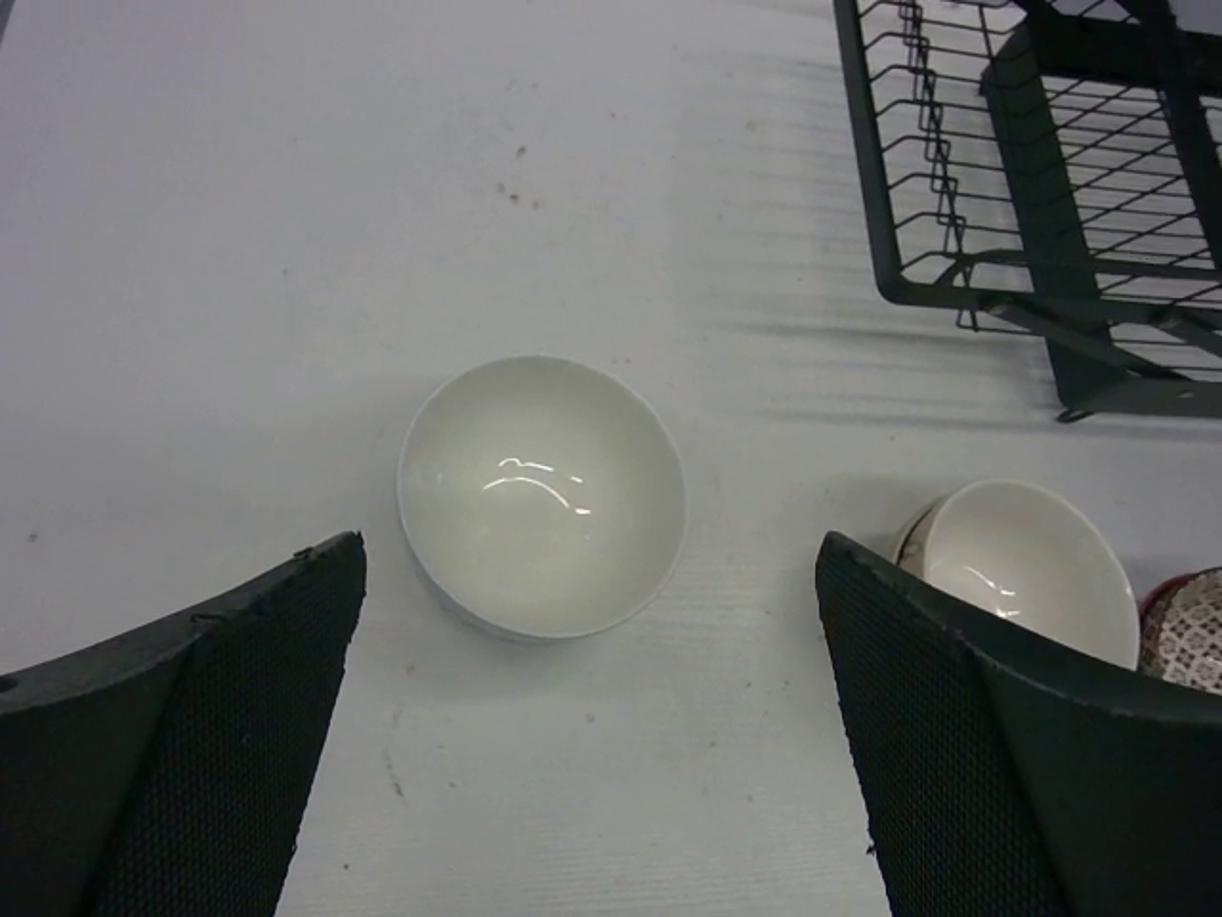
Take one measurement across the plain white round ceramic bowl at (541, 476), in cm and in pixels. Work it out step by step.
Physical span ~ 11.5 cm
Opposite edges: (400, 498), (684, 498)
Apparent span = 684 - 400 = 284 px
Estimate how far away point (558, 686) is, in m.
0.38
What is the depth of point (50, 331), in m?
0.39
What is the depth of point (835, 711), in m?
0.40
